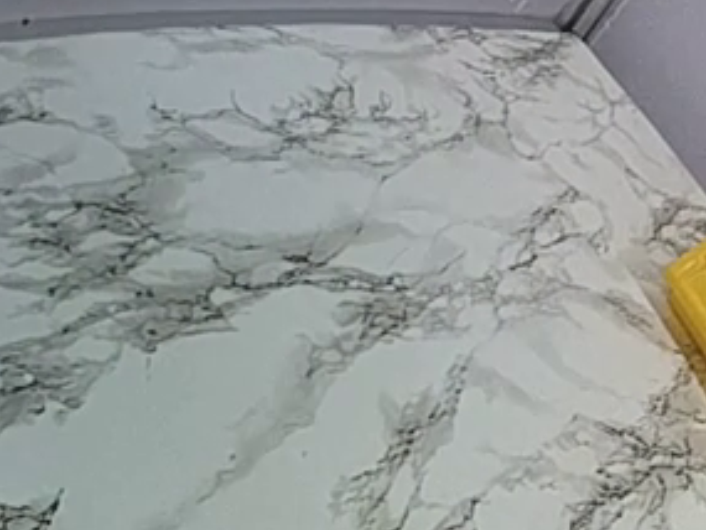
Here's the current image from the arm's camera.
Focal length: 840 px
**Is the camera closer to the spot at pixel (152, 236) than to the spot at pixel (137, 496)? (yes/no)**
no

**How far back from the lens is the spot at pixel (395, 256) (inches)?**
18.4 inches or so.

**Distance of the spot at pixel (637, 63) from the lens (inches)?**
I'd estimate 30.9 inches.

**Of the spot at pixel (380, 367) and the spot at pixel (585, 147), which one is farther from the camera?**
The more distant is the spot at pixel (585, 147).

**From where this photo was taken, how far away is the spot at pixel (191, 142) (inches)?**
Depth: 18.1 inches.

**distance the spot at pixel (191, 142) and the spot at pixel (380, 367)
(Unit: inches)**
Roughly 6.4 inches.

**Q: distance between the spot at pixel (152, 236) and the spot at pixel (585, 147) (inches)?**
Estimated: 14.7 inches.

